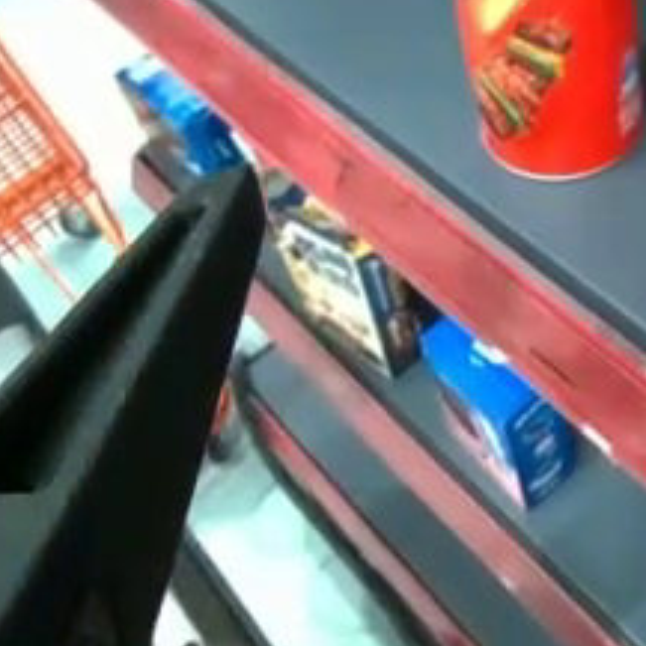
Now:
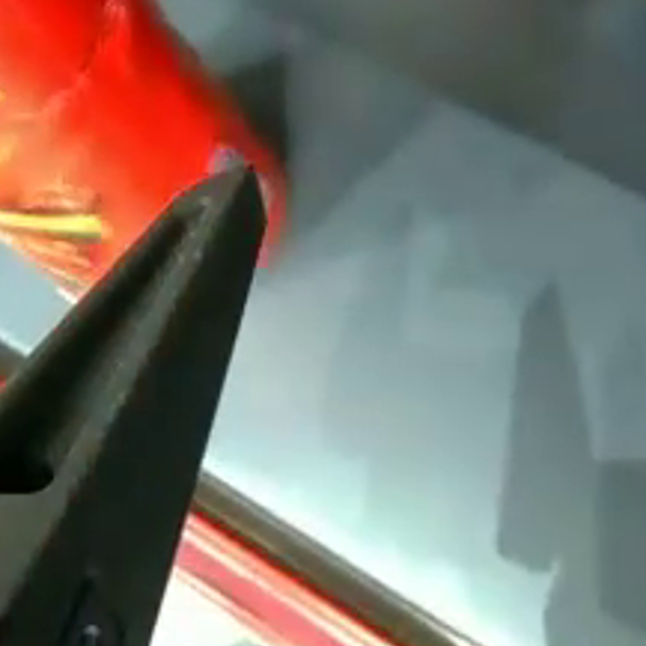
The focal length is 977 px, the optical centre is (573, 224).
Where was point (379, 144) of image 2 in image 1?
out of view
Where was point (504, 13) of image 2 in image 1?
out of view
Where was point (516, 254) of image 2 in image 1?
out of view
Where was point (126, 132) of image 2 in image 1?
out of view
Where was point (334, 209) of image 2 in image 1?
out of view
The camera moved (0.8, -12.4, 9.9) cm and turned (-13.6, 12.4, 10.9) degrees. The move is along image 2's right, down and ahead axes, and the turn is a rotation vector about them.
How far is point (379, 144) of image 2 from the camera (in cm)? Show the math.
In image 1: out of view, so can't triangulate
Estimated depth ≈ 29.6 cm
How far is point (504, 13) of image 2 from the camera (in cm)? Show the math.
In image 1: out of view, so can't triangulate
Estimated depth ≈ 31.7 cm
